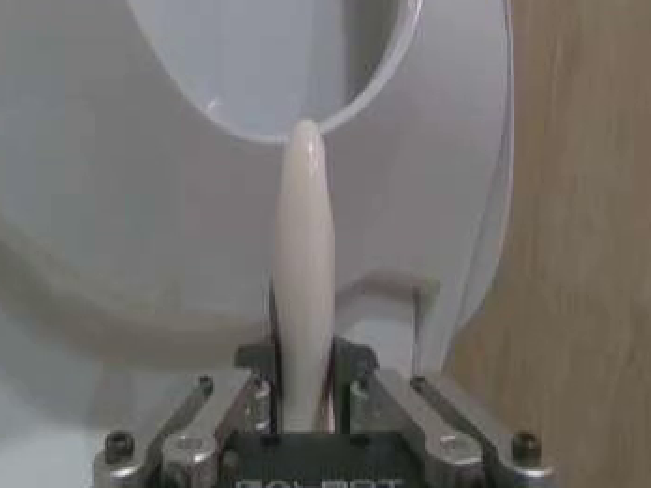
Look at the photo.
[request] Locate a handle and estimate the distance from the camera (cm).
[reply] (307,257), 18 cm
[request] depth from camera for the surface at (292,404)
Report lengths in cm. Roughly is fine.
[reply] About 18 cm.
[request] distance from the surface at (225,348) to the surface at (369,444) in cm? Roughly is fine.
[reply] About 16 cm.
